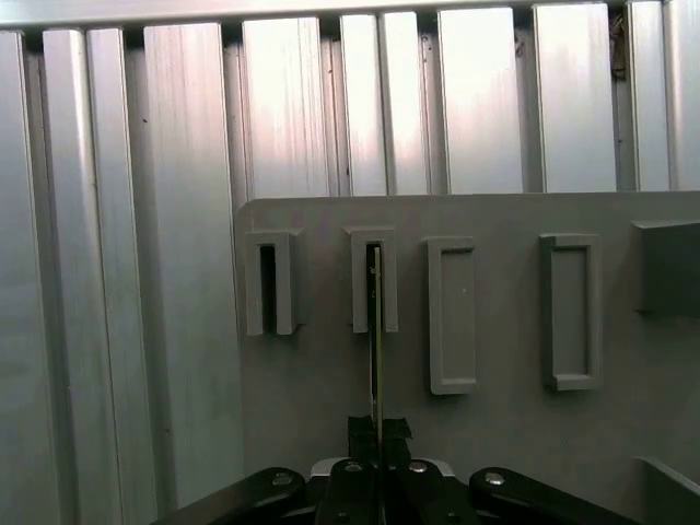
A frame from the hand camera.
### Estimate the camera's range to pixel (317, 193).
Around 17.4 centimetres.

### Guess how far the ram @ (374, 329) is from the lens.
15.1 centimetres or so.

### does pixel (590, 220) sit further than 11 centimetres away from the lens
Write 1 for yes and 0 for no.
1

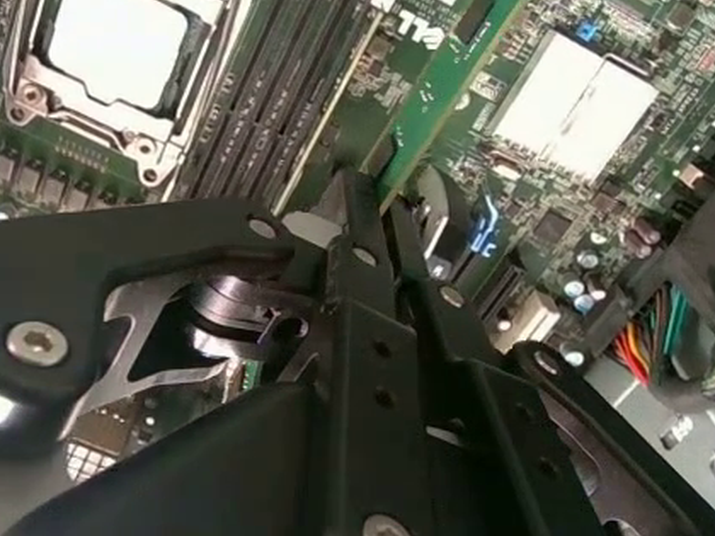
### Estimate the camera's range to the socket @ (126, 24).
Around 23.1 centimetres.

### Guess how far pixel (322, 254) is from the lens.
13.0 centimetres or so.

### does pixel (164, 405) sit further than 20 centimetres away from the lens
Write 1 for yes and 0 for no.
1

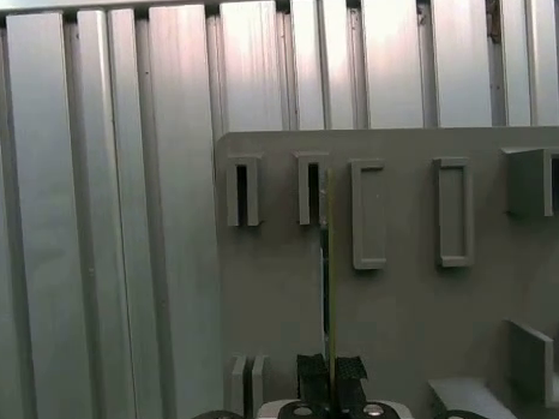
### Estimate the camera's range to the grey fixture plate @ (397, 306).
Around 26.3 centimetres.

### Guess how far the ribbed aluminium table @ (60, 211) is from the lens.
27.1 centimetres or so.

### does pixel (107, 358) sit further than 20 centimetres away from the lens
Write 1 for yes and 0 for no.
1

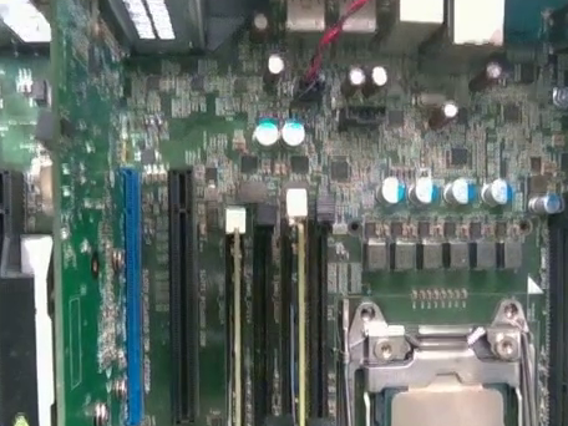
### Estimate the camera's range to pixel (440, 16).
Around 16.4 centimetres.

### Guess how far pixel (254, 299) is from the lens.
17.7 centimetres or so.

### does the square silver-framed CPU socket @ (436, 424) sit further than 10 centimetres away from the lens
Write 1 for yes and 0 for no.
1

